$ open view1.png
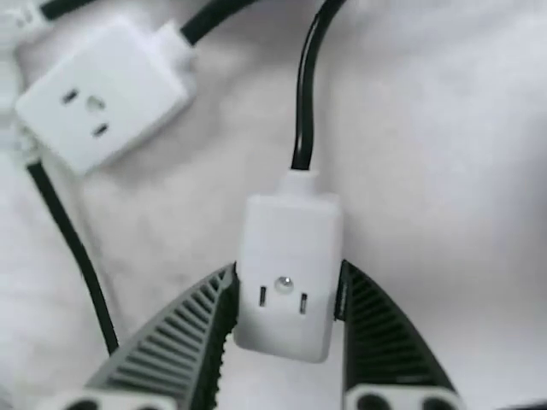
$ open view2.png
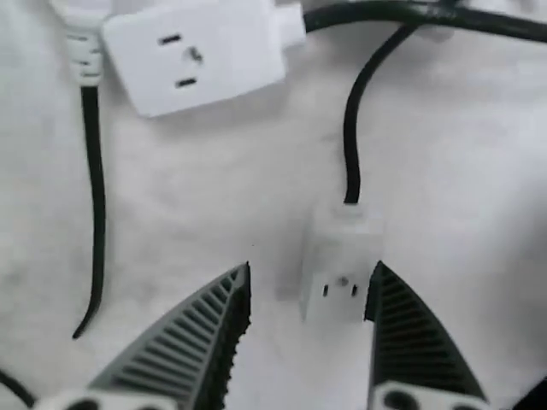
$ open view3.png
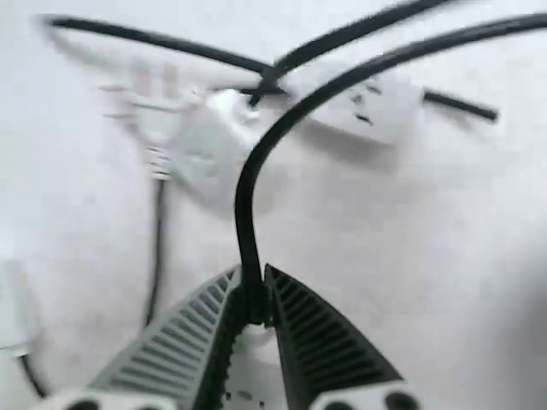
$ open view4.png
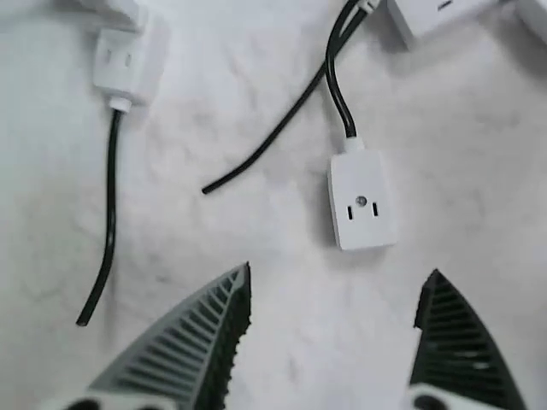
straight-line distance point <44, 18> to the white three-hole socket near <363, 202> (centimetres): 19
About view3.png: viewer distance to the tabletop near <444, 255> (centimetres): 19
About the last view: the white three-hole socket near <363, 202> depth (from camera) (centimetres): 19
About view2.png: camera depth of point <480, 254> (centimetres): 17
